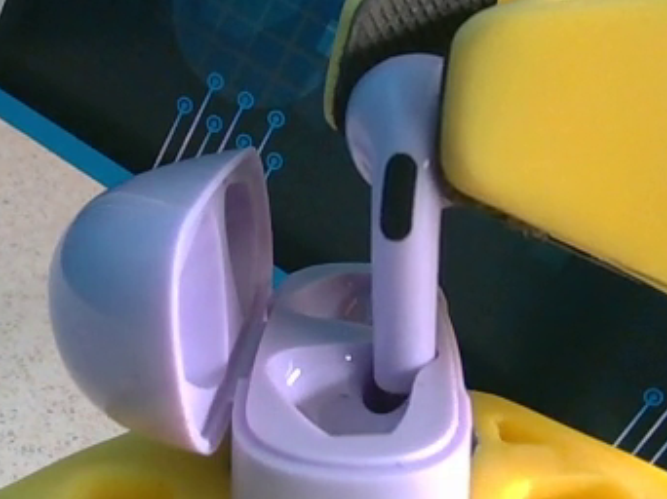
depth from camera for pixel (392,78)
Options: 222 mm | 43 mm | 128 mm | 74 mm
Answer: 74 mm
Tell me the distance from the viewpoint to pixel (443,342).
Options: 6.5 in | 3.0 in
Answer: 3.0 in
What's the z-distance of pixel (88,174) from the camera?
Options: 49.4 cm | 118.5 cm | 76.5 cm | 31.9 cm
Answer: 76.5 cm
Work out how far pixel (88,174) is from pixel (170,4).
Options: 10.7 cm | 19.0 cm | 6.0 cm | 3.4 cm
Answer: 19.0 cm
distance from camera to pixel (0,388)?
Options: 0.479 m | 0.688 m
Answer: 0.479 m
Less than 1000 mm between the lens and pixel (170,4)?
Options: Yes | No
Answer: Yes
